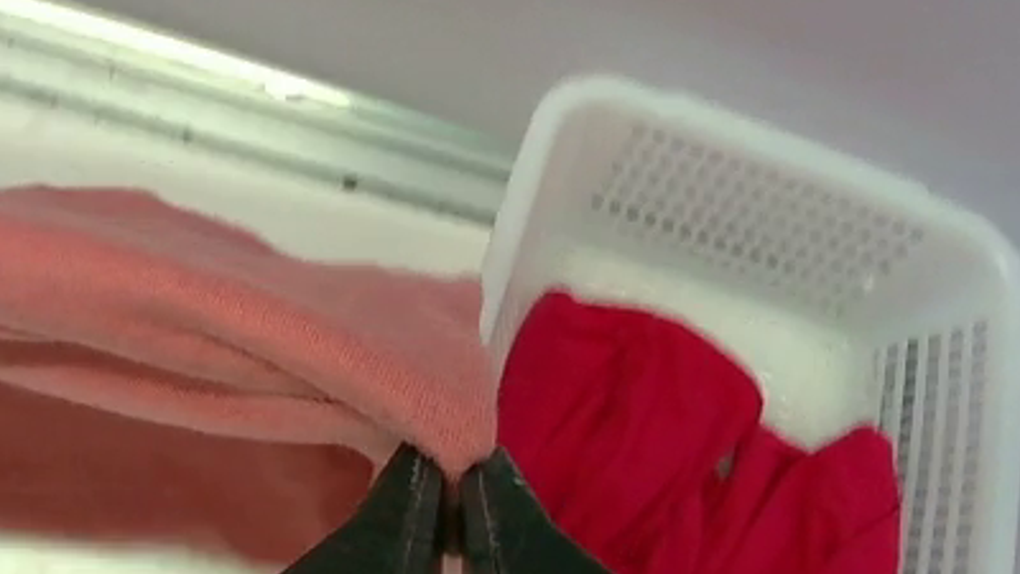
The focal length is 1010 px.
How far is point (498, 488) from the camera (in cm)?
11.7
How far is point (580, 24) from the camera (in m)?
0.467
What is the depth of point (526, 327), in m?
0.535
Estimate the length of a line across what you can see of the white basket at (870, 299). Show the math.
Real size ≈ 27.5 cm
Edge pixels: (521, 156), (1019, 465)
Size in the image = √((1019 − 521)² + (465 − 156)²) = 586 px
